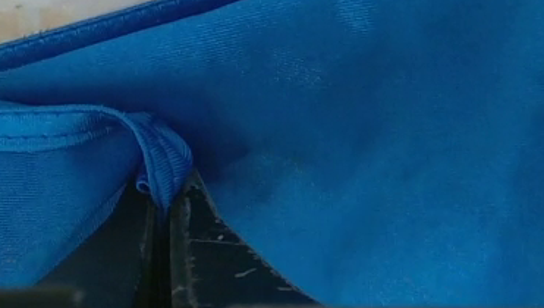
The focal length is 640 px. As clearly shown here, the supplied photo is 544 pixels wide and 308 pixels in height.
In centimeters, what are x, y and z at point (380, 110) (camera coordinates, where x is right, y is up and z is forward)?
(2.3, 1.0, 14.5)

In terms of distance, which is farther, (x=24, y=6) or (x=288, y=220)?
(x=288, y=220)

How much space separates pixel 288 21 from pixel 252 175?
39mm

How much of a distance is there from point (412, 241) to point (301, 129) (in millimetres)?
41

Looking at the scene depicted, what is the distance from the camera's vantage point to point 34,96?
0.448ft

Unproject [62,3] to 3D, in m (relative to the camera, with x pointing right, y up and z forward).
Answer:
(-0.047, 0.033, 0.134)

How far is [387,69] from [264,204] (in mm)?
43

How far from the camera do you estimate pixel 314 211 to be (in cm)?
15.8

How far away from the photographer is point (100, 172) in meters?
0.138

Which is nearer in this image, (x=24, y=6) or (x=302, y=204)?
(x=24, y=6)

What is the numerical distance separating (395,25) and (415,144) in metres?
0.029

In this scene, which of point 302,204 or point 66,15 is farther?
point 302,204

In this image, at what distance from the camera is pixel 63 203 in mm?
141

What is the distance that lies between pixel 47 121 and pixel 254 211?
0.055 metres

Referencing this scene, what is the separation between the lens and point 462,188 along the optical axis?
15.7 cm

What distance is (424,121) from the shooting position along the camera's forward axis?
0.147 m

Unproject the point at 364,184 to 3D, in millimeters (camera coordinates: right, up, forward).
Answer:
(21, -7, 155)

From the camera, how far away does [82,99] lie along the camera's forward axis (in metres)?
0.138

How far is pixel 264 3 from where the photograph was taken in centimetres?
13.0

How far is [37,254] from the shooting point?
14.8 cm

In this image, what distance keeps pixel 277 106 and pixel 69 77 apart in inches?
1.84
